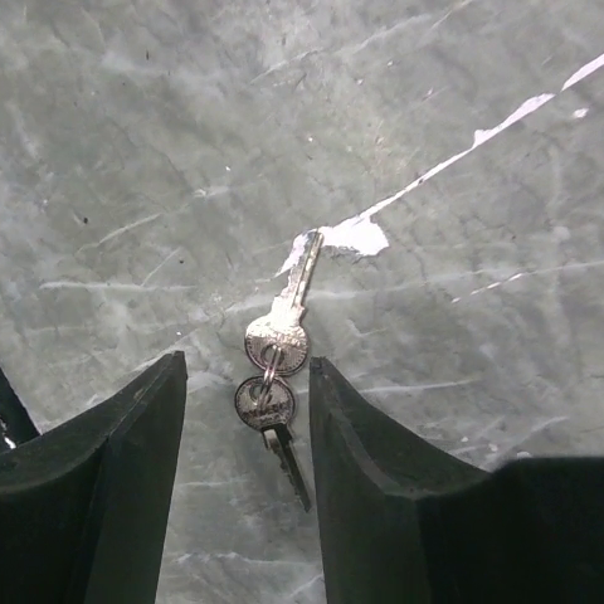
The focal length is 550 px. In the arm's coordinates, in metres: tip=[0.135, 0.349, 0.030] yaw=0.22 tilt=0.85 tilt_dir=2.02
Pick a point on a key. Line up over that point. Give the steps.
Key: pixel (276, 336)
Going straight down, the gripper lands at: (263, 357)
Error right in the image: about 0.004 m
Error up in the image: about 0.006 m
Image right, in the arm's axes = (cos(yaw), sin(yaw)) = (cos(0.22), sin(0.22)) = (0.976, 0.218)
Image up, in the arm's axes = (-sin(yaw), cos(yaw)) = (-0.218, 0.976)
Move = error right * image right + error up * image up = 0.004 * (0.976, 0.218) + 0.006 * (-0.218, 0.976) = (0.003, 0.007) m
New position = tip + move = (0.135, 0.349) + (0.003, 0.007) = (0.138, 0.356) m
Length of the move = sqrt(0.003^2 + 0.007^2) = 0.008 m
Lined up before the move (within 0.02 m)? 0.008 < 0.02, so yes
